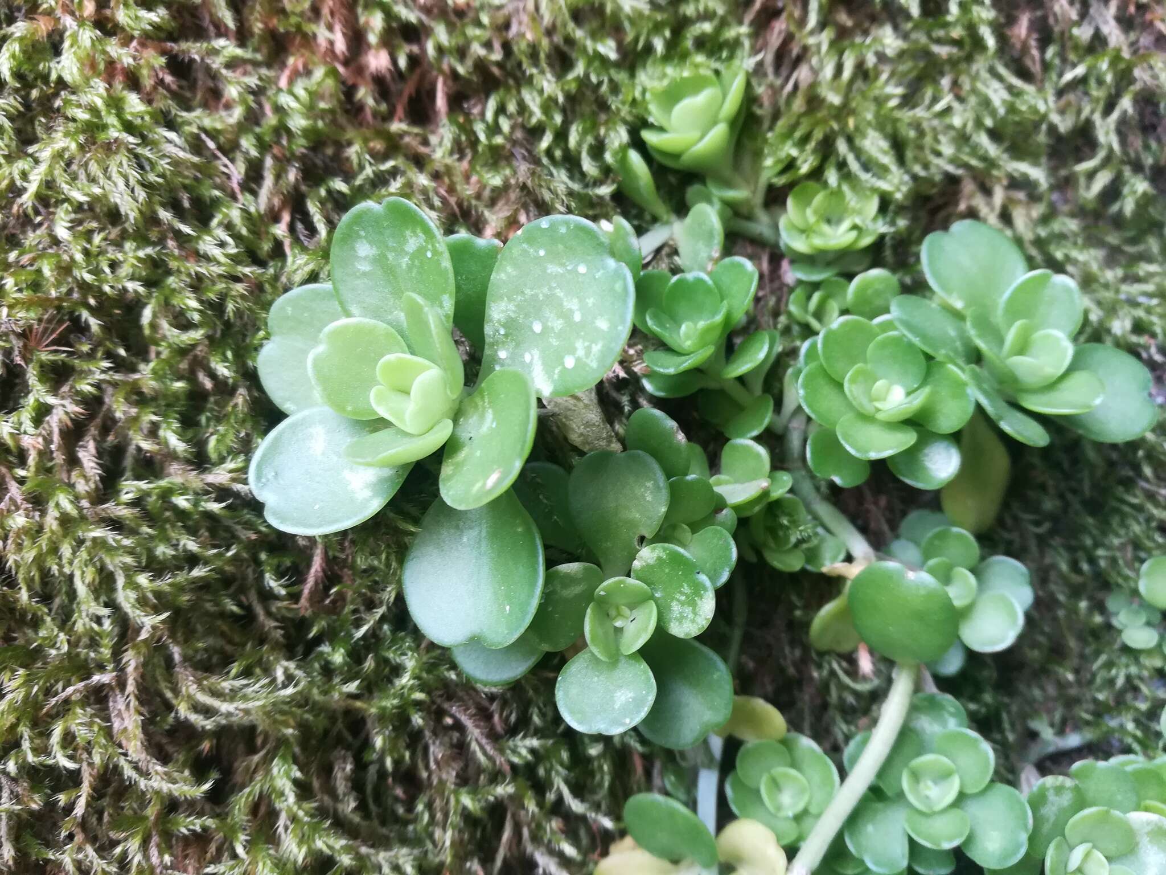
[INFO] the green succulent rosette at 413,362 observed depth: 132 millimeters
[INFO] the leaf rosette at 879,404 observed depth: 157 millimeters
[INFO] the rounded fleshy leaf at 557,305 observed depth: 133 millimeters
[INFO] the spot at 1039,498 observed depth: 187 millimeters
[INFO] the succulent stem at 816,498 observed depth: 172 millimeters
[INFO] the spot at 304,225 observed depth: 160 millimeters
